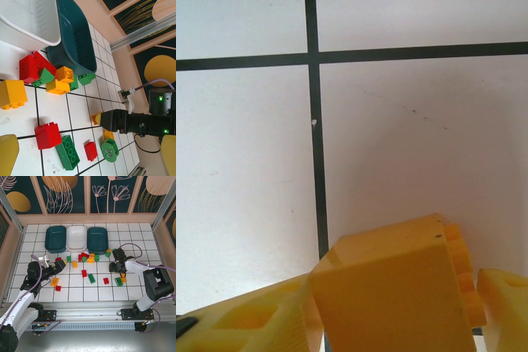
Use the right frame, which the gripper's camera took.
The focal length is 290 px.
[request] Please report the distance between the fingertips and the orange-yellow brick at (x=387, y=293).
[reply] 1.9 cm
